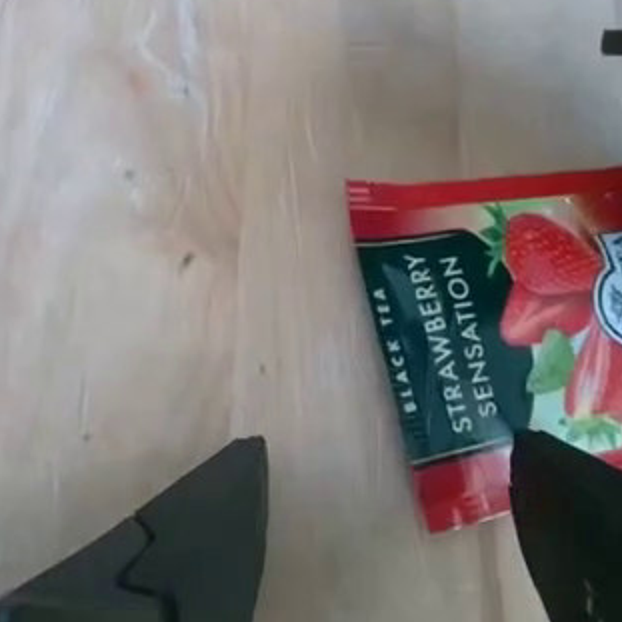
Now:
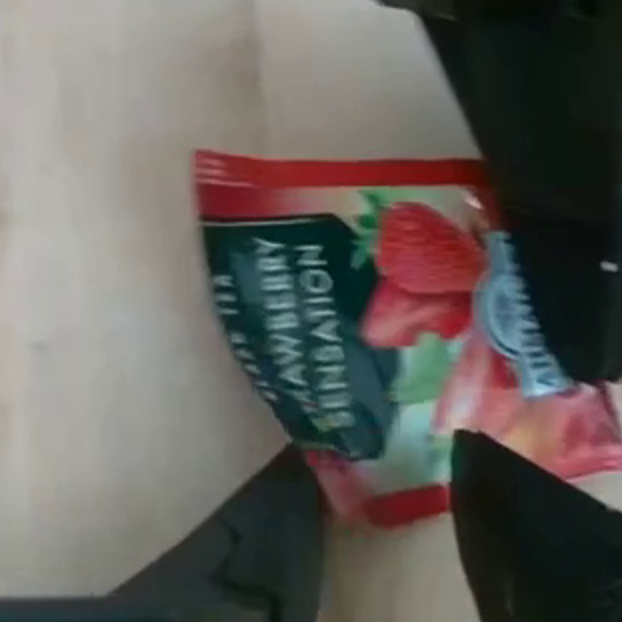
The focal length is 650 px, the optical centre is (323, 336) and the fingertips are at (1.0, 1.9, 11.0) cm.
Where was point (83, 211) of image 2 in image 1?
[301, 243]
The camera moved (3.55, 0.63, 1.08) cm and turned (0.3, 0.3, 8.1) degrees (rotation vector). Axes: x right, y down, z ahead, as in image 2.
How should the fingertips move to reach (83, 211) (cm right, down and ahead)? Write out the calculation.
Match in image 1: (301, 243)
Lens distortion: small
With the camera's turn undone = (301, 243) rotated by (-0.3, -0.3, -8.1) degrees = (285, 251)
Disparity in x = 285 - 83 = 202 px
Pixels from centre = 285 - 323 = -38 px
Depth = (focal length × move right - pixels from centre × move ahead) / disparity = (650 × 3.55 - (-38) × 1.08) / 202 = (2307.5 - (-41.04)) / 202 = 2348.54 / 202 = 11.6 cm
Right of the camera = (x - centre x) × depth / focal length = (83 - 323) × 11.6 / 650 = -4.3 cm
Down from the camera = (y - centre y) × depth / focal length = (211 - 336) × 11.6 / 650 = -2.2 cm
Offset = (right, down, depth) - fingertips = (-4.3, -2.2, 11.6) - (1.0, 1.9, 11.0) = (-5.3, -4.1, 0.6) cm
Would the fingertips close on that exact spot? no
